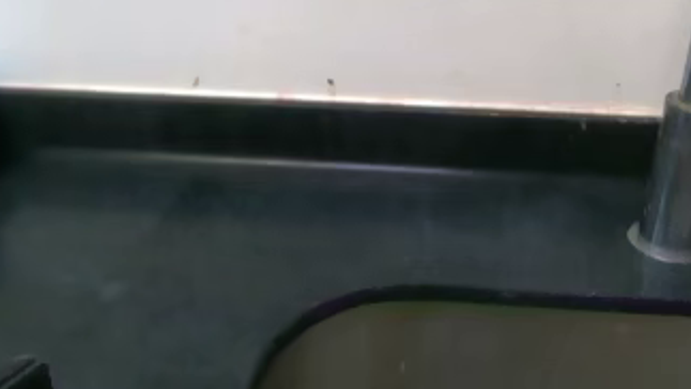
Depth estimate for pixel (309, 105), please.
About 49.4 cm.
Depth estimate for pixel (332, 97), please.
About 50.4 cm.
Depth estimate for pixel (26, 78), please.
About 53.4 cm.
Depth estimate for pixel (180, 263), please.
About 40.6 cm.
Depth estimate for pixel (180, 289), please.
About 38.7 cm.
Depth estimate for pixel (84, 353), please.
About 34.6 cm.
